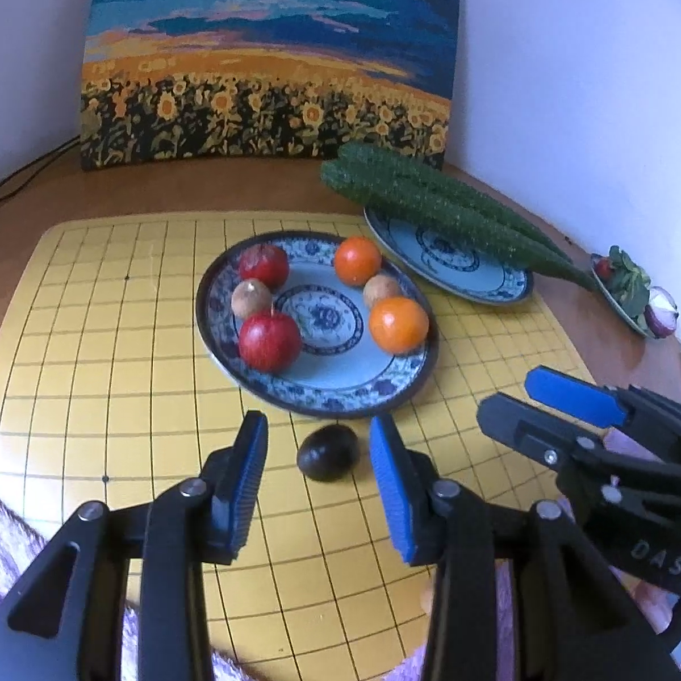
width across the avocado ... 2.9cm.
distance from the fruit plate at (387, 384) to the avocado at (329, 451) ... 6.4cm.
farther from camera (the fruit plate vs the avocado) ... The fruit plate.
